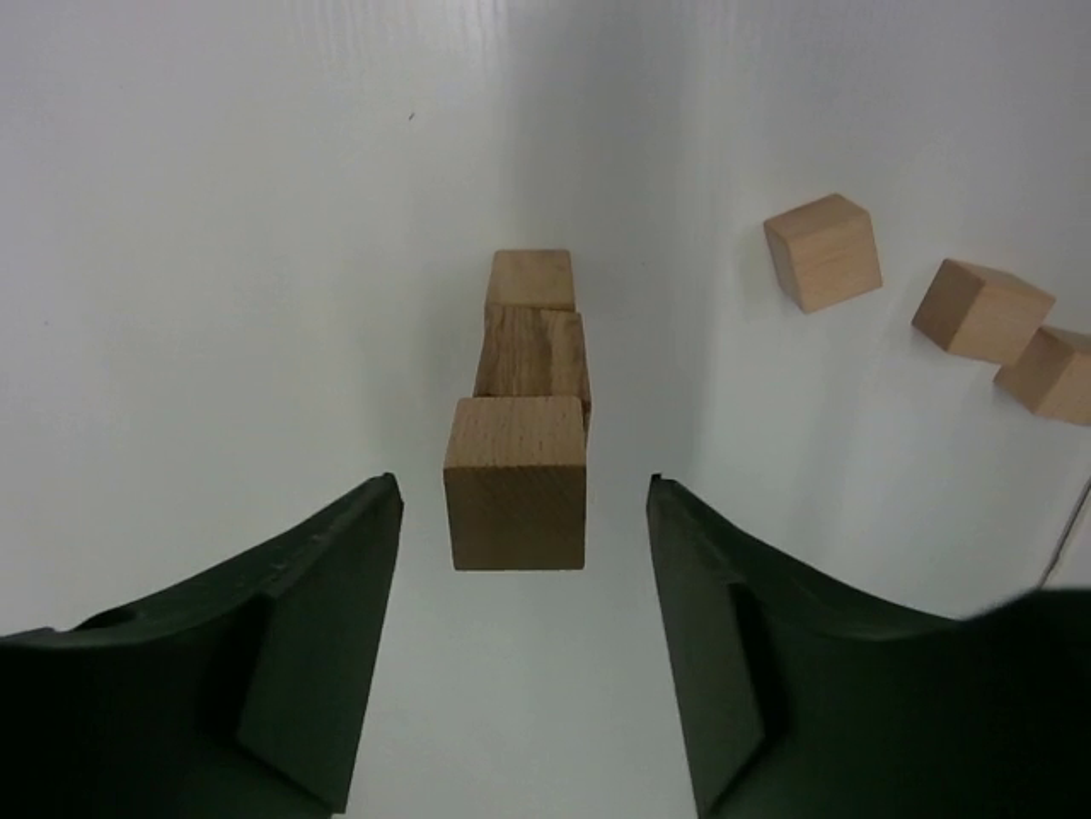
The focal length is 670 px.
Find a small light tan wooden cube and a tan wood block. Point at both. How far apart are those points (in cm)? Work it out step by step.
Small light tan wooden cube: pixel (824, 251), depth ≈ 23.5 cm
Tan wood block: pixel (517, 453), depth ≈ 14.1 cm
Difference across the image ≈ 12.2 cm
Depth difference = 23.5 - 14.1 = 9.4 cm
Total distance = √(difference across the image² + depth difference²) = √(12.2² + 9.4²) = 15.4 cm
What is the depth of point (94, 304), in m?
0.276
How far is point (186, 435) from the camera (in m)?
0.309
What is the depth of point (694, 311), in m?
0.277
